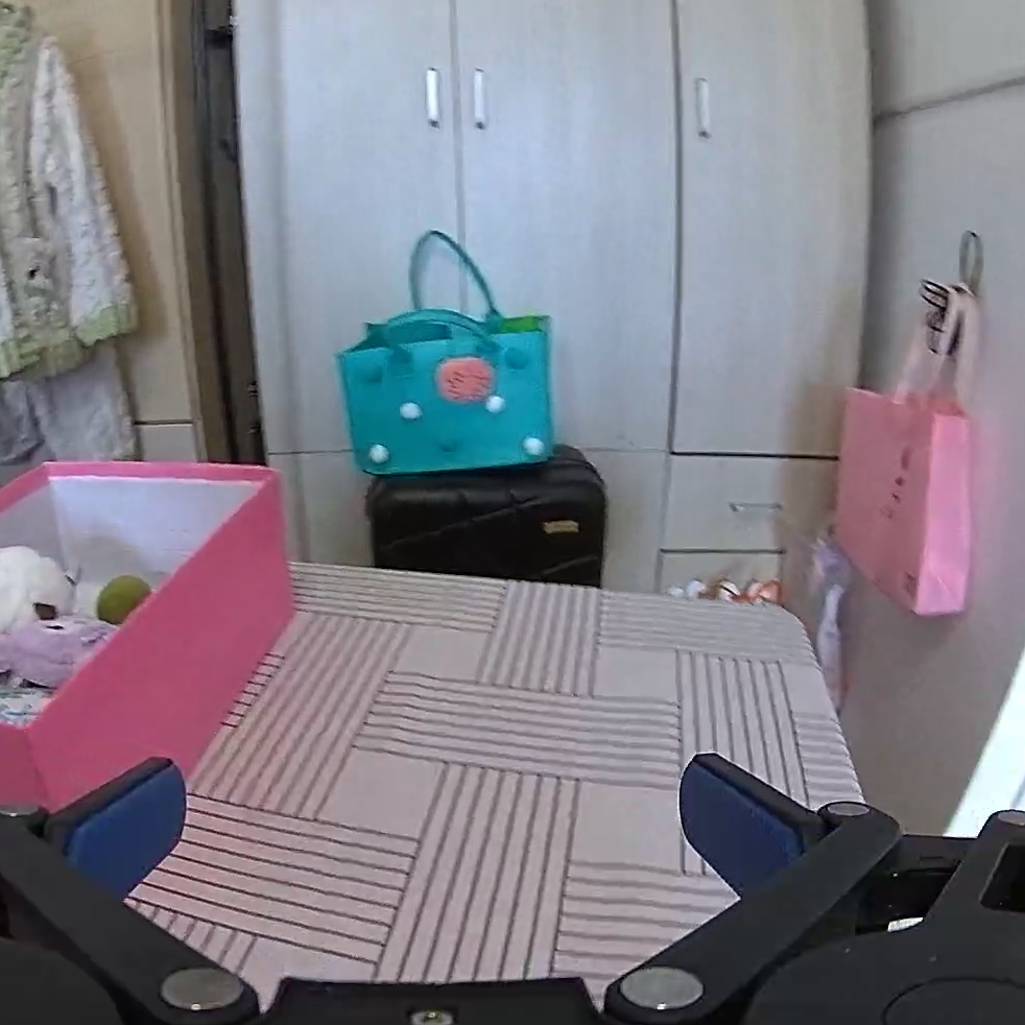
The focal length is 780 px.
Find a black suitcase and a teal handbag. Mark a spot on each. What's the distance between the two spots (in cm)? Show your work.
Black suitcase: pixel (531, 522), depth ≈ 112.0 cm
Teal handbag: pixel (444, 390), depth ≈ 106.5 cm
Difference across the image ≈ 22.0 cm
Depth difference = 112.0 - 106.5 = 5.5 cm
Straight-line distance = √(difference across the image² + depth difference²) = √(22.0² + 5.5²) = 22.7 cm
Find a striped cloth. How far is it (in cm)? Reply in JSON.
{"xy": [438, 786], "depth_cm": 40.0}
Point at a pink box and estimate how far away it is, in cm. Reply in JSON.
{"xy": [160, 687], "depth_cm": 36.8}
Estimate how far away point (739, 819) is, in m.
0.104
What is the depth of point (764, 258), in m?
1.107
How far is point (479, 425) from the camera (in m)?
1.105
